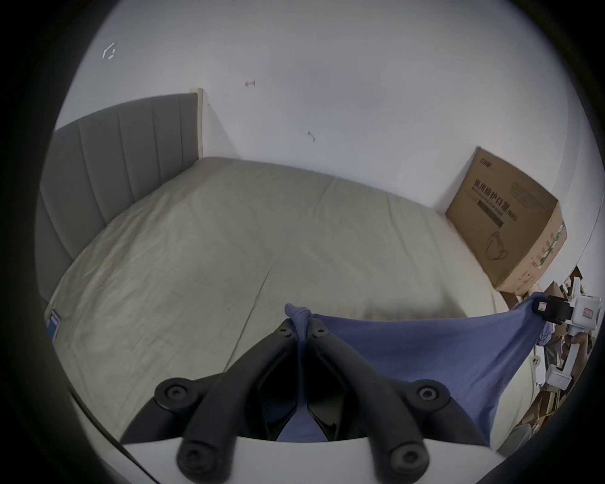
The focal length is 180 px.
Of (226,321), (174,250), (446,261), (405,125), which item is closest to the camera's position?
(226,321)

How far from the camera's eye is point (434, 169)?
0.754 metres

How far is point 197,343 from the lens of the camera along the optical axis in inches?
8.75

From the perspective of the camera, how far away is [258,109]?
0.681 metres

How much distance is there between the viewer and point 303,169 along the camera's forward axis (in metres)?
0.847

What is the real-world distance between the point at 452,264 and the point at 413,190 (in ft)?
1.720

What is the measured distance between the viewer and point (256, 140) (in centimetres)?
78.5

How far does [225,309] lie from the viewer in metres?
0.278

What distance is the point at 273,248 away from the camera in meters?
0.405

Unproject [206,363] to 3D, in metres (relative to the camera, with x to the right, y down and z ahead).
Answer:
(-0.146, 0.182, 0.204)

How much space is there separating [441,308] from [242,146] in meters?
1.057

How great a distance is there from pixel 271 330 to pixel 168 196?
0.561 m

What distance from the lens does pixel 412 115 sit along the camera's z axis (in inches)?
23.59

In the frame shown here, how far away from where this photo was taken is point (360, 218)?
583mm

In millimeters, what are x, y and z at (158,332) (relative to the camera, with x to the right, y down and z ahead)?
(-244, 152, 211)

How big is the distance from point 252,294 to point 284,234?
185mm

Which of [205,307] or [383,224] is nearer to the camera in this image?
[205,307]

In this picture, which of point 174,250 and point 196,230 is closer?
point 174,250

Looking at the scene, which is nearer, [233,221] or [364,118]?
[233,221]

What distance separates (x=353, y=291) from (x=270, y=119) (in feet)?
2.688

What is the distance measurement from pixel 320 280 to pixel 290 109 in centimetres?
76.6

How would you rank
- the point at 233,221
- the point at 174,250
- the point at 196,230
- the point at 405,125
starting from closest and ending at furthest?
the point at 174,250
the point at 196,230
the point at 233,221
the point at 405,125

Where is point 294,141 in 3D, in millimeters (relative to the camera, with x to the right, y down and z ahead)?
(-39, -490, 781)
